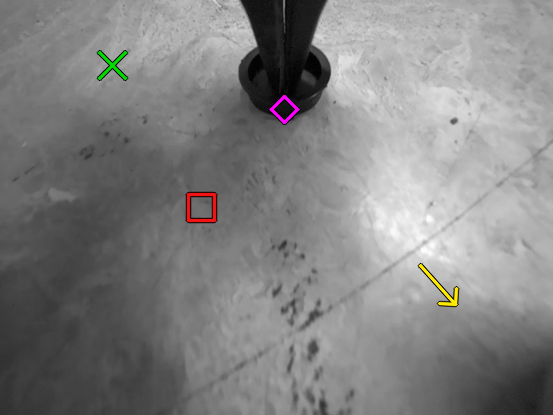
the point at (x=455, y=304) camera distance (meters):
0.058
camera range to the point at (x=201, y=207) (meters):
0.078
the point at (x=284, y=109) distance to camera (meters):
0.088
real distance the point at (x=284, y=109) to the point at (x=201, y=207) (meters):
0.045
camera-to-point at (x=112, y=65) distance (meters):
0.116
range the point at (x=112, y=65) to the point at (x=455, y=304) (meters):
0.162
